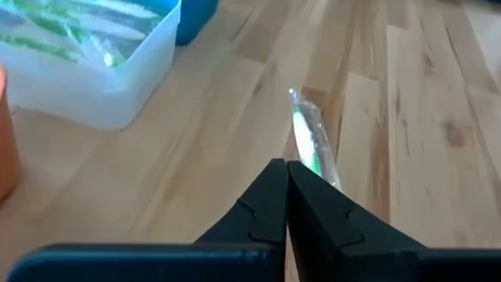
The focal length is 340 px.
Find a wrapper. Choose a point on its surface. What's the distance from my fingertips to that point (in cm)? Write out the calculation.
Where the fingertips would meet: pixel (285, 181), depth ≈ 11.0 cm
Wrapper: pixel (312, 146), depth ≈ 27.9 cm
Ahead = object depth - fingertip depth = 27.9 - 11.0 = 16.9 cm
Right of the fingertips ≈ 3.8 cm
Down from the fingertips ≈ 0.0 cm
Distance = √(ahead² + right² + down²) = √(16.9² + 3.8² + 0.0²) = 17.3 cm
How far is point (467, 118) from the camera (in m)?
0.36
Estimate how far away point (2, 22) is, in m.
0.26
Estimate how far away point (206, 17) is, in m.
0.40
